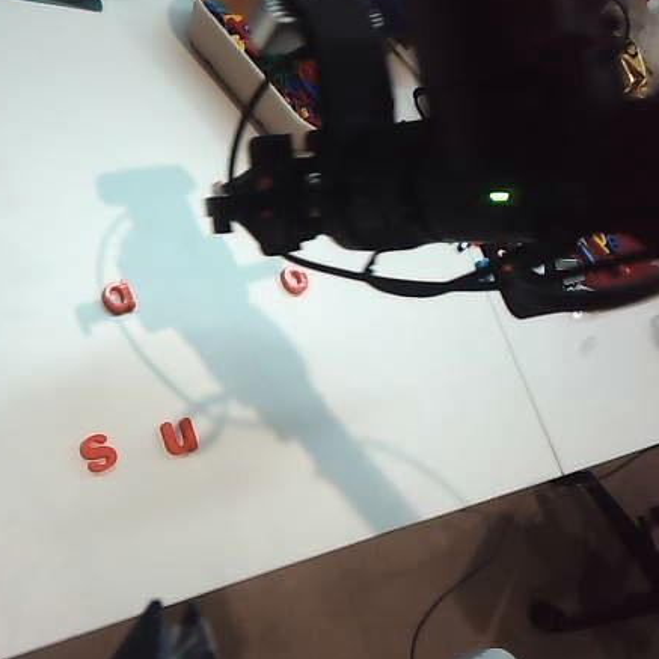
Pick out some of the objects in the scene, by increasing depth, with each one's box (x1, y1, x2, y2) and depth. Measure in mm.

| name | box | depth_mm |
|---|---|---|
| red plastic letter | [80, 434, 118, 474] | 438 |
| red plastic letter | [160, 418, 199, 455] | 471 |
| red plastic letter | [101, 279, 136, 315] | 488 |
| red plastic letter | [280, 265, 309, 296] | 575 |

